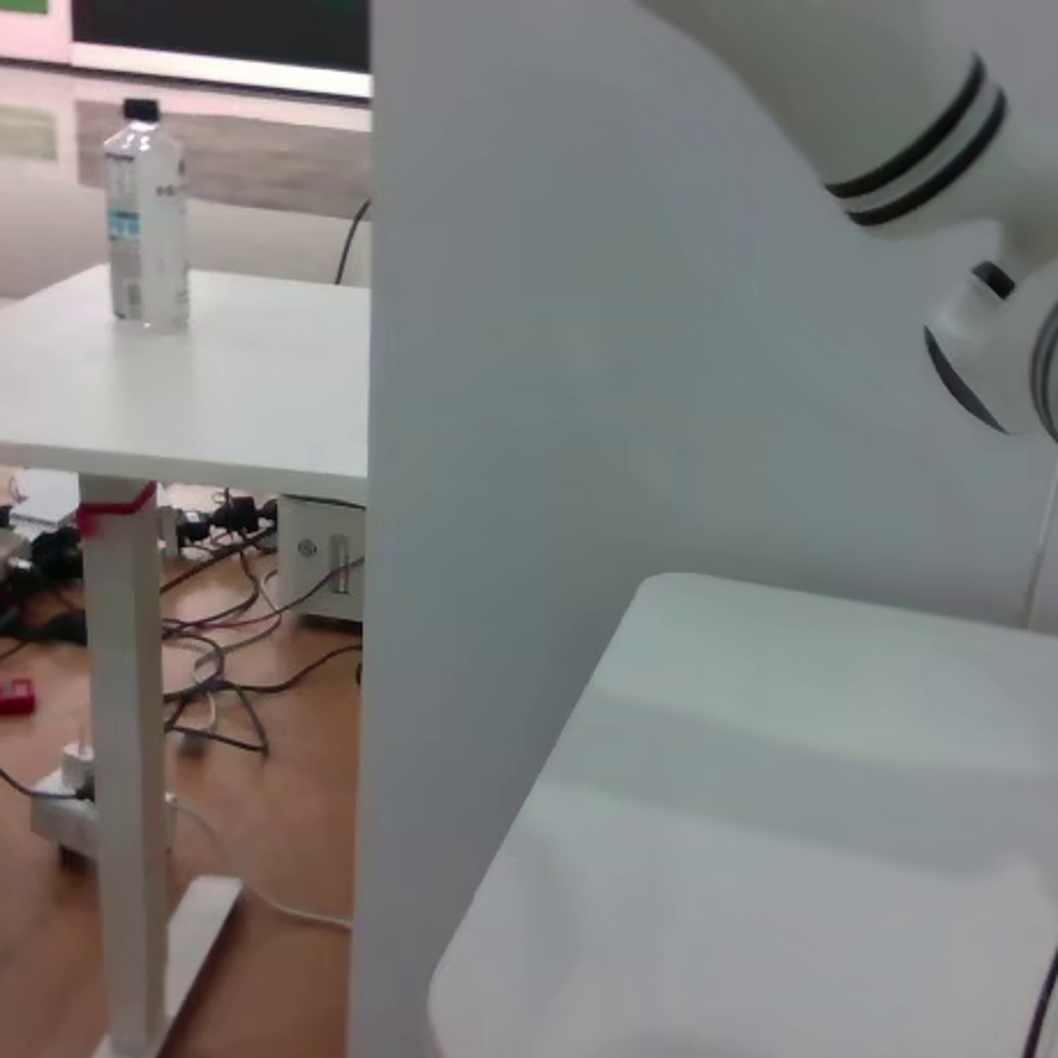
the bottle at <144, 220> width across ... 2 in.
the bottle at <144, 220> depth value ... 39 in.
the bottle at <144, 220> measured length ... 7 in.
